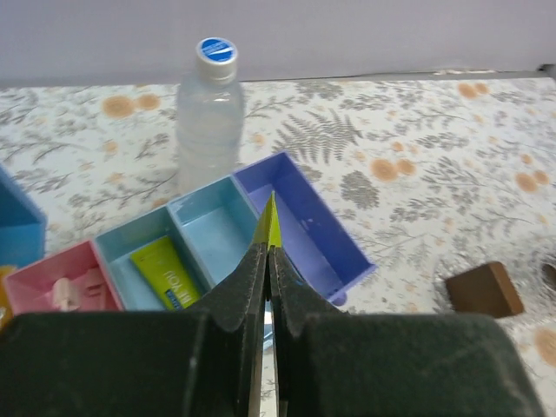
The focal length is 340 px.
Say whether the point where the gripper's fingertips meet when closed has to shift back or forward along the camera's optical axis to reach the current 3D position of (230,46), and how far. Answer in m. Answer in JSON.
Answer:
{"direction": "forward", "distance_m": 0.107}

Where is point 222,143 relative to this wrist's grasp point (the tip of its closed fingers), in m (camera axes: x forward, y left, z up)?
(0.163, 0.043, 0.080)

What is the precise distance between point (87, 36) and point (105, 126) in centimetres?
11.0

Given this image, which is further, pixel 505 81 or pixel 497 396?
pixel 505 81

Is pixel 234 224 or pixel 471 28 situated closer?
pixel 234 224

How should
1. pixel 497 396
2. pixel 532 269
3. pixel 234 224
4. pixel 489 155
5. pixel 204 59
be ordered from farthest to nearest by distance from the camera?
pixel 489 155, pixel 532 269, pixel 234 224, pixel 204 59, pixel 497 396

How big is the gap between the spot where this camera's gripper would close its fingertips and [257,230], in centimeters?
1.2

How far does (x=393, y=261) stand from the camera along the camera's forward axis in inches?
17.47

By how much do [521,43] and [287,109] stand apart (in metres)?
0.521

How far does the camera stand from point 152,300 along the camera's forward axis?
0.358 meters

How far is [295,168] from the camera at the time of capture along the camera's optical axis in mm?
393

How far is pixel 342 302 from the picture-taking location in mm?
365

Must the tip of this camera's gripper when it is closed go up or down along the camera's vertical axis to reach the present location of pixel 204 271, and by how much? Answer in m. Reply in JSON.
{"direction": "down", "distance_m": 0.037}

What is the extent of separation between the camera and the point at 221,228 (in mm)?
410

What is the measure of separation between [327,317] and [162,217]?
0.332m

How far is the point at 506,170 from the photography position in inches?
22.24

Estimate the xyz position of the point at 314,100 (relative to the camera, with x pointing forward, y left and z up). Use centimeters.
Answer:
(54.4, -7.0, 17.8)

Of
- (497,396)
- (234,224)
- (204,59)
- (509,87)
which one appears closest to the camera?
(497,396)

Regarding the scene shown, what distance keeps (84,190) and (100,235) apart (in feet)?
0.400

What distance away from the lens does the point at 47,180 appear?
1.299 ft

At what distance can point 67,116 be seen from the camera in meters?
0.439

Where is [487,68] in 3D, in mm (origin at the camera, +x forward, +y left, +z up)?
(705, -454, 301)

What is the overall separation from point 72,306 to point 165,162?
0.199m

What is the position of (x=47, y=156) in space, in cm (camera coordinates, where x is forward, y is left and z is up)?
(40.9, 27.1, 6.7)

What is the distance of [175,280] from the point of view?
349mm

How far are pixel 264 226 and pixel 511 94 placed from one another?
741 millimetres

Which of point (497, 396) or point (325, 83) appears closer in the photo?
point (497, 396)
